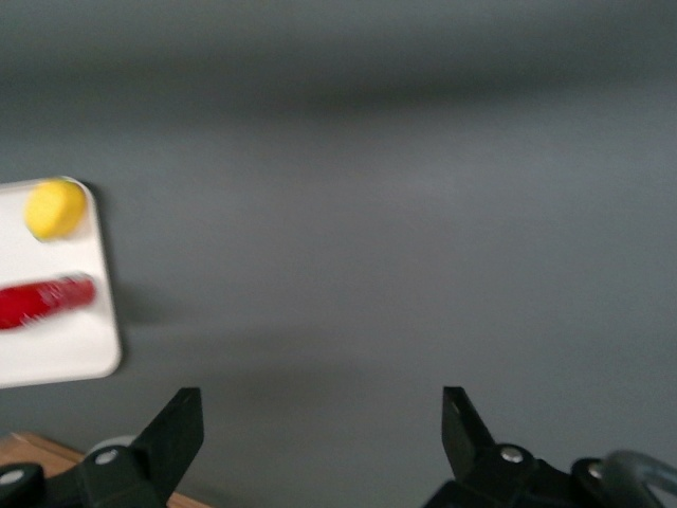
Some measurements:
the bottle at (32, 302) z distance from camera: 45.0 centimeters
lateral correction for the bottle at (32, 302): Left by 33.9 centimeters
